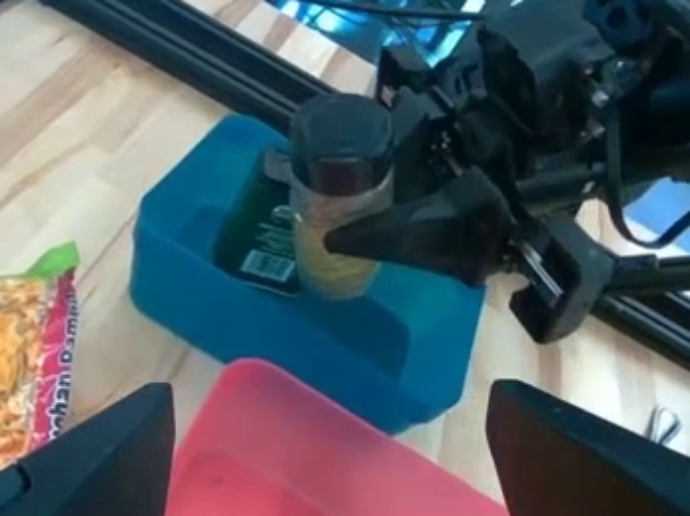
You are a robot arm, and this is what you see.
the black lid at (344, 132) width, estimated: 4.3 centimeters
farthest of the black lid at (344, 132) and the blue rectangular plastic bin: the blue rectangular plastic bin
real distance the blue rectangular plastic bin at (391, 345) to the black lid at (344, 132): 17.7 centimeters
